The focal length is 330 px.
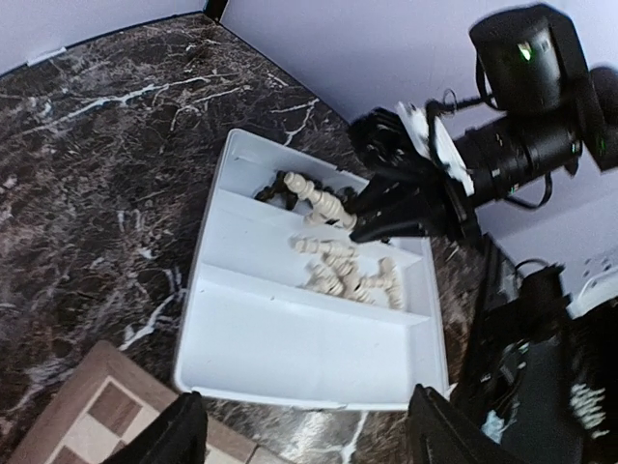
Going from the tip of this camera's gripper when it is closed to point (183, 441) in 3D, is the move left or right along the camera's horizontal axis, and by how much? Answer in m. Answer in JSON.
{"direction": "left", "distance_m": 0.031}

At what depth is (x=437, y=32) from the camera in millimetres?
427

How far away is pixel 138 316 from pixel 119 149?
0.596 feet

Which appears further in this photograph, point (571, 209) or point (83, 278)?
point (571, 209)

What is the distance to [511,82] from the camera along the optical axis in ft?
0.547

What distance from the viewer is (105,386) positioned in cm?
19.1

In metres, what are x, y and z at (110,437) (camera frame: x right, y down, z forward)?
(-0.132, 0.141, 0.174)

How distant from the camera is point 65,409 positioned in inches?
6.59

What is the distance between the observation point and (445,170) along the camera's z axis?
18.4 centimetres

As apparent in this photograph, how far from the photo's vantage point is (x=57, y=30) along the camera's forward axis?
0.325 metres

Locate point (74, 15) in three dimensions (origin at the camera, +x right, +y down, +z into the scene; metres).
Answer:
(-0.330, -0.317, 0.333)

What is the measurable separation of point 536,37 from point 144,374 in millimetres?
342

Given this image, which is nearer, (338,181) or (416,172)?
(416,172)

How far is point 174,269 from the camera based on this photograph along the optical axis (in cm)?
28.5

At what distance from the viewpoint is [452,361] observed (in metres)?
0.387

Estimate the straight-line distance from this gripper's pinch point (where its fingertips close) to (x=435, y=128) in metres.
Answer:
0.149

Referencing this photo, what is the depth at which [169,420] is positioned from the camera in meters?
0.069

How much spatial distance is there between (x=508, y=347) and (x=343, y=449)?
0.323 m

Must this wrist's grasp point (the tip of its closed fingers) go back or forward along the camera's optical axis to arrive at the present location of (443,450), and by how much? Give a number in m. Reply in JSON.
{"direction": "back", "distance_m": 0.032}

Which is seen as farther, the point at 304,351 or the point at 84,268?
the point at 304,351

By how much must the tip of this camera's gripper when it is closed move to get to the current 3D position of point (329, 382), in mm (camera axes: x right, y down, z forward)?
(26, 89, 204)

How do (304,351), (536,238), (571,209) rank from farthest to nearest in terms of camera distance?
1. (536,238)
2. (571,209)
3. (304,351)

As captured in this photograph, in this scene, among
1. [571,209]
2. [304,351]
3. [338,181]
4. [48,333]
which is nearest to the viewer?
[48,333]

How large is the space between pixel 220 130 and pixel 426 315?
0.334 m

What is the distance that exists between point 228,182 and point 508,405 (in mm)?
512

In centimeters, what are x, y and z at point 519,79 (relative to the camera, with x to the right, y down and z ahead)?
(13.8, -9.6, 16.1)

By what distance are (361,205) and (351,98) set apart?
1.249 ft
